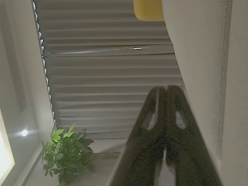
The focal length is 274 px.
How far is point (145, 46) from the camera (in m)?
4.033
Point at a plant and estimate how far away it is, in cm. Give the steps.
Pixel: (66, 156)
Edges: (45, 174), (85, 137)
Size in the image = √((85 - 45)² + (174 - 137)²) = 54 px
Real size ≈ 72.0 cm
Depth = focal length × real size / size in the image = 274 × 72.0 / 54 = 365.3 cm
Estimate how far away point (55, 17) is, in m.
3.850
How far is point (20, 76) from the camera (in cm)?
403.2
